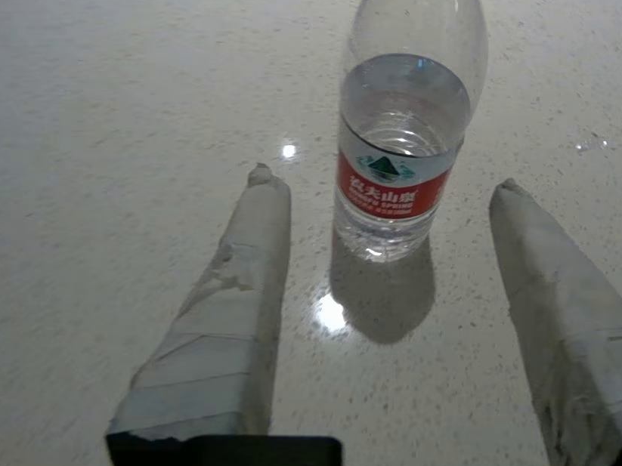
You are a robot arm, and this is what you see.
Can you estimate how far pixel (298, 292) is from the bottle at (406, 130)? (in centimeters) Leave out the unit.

13.8

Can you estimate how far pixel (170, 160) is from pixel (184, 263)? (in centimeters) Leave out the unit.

8.4

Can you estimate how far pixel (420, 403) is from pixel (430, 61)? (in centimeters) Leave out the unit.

18.6

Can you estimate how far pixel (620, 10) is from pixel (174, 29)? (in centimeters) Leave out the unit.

40.8

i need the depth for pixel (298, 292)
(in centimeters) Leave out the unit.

30.9

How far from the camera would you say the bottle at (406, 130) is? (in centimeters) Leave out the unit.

21.0

